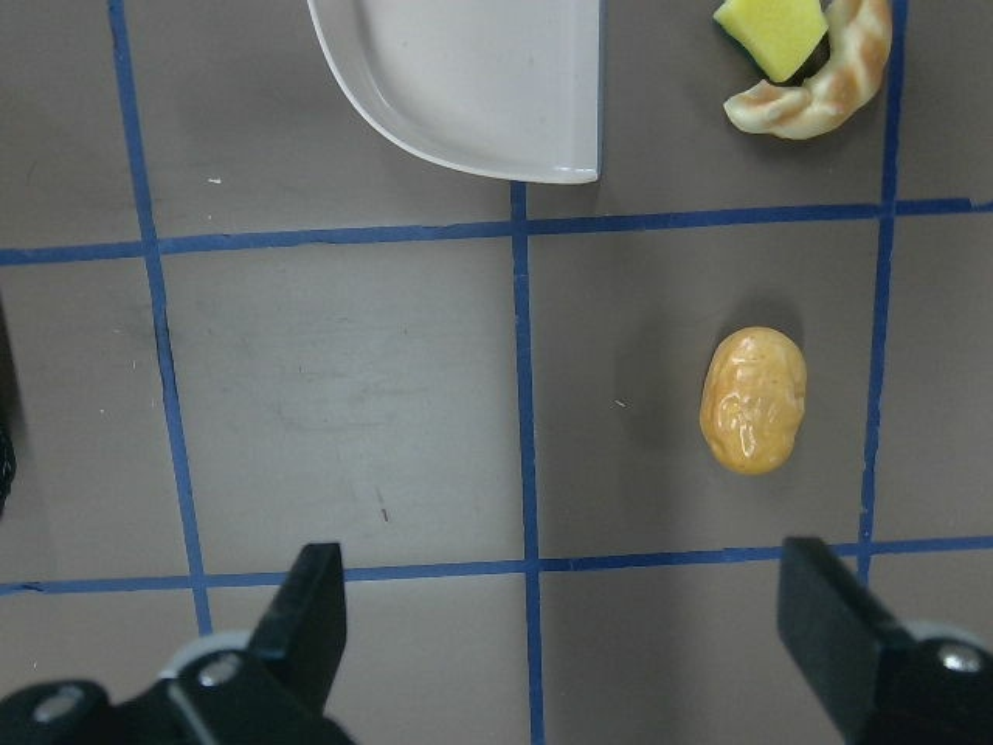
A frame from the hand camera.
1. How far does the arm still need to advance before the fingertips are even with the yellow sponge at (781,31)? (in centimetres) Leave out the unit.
30.8
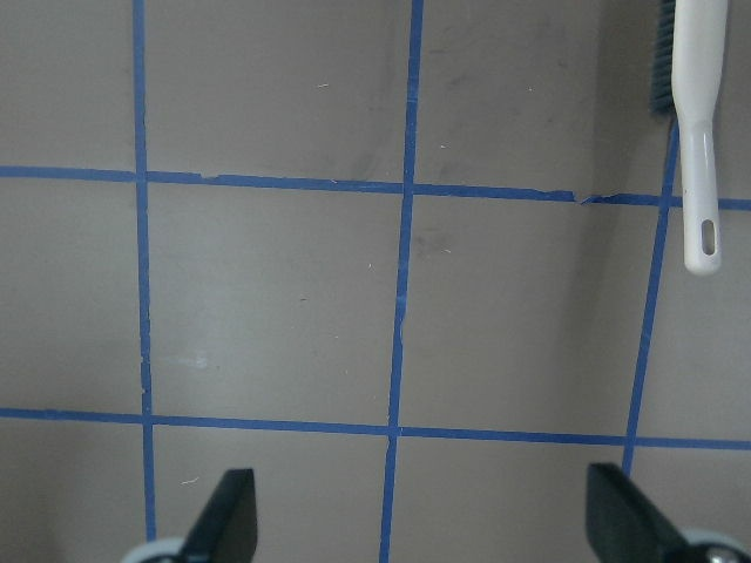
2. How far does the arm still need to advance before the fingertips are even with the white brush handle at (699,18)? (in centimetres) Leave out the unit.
28.8
